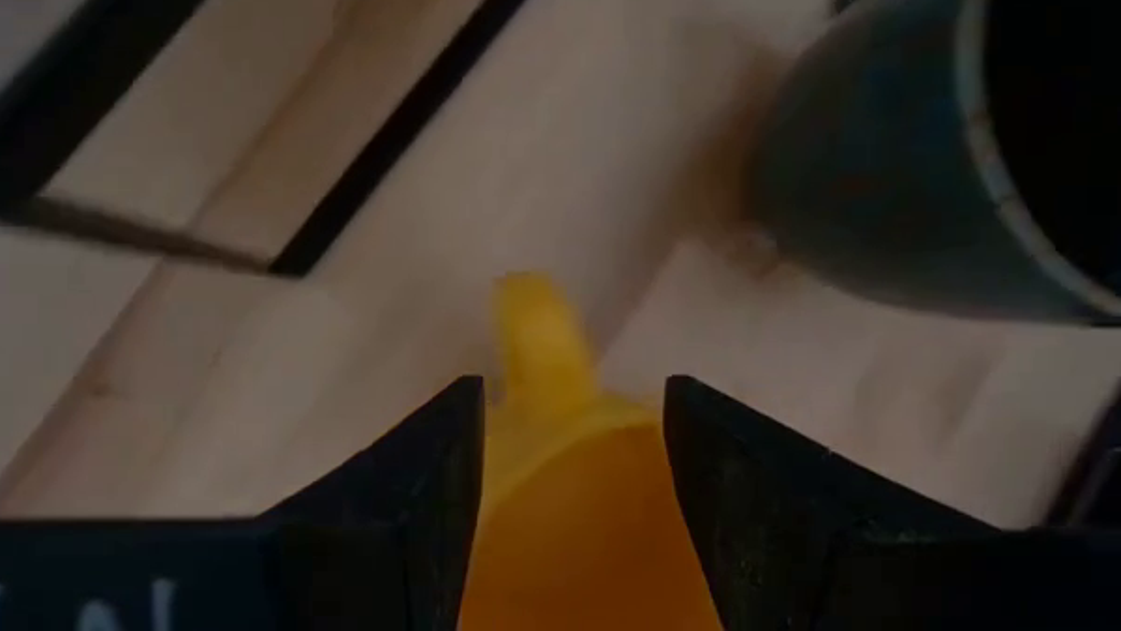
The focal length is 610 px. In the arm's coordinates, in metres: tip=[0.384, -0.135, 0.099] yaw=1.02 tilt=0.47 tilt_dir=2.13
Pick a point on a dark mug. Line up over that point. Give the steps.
Dark mug: pixel (936, 163)
Going straight down, the gripper lands at: (562, 398)
Error right in the picture ≈ 0.073 m
Error up in the picture ≈ 0.047 m
Picture right, in the arm's axes = (cos(yaw), sin(yaw)) = (cos(1.02), sin(1.02)) = (0.523, 0.852)
Picture up, in the arm's axes = (-sin(yaw), cos(yaw)) = (-0.852, 0.523)
Move = error right × picture right + error up × picture up = 0.073 × (0.523, 0.852) + 0.047 × (-0.852, 0.523) = (-0.002, 0.087) m
New position = tip + move = (0.384, -0.135) + (-0.002, 0.087) = (0.382, -0.048) m
Distance to move = √((-0.002)² + 0.087²) = 0.087 m
Lined up already (within 0.02 m)? 0.087 ≥ 0.02, so no
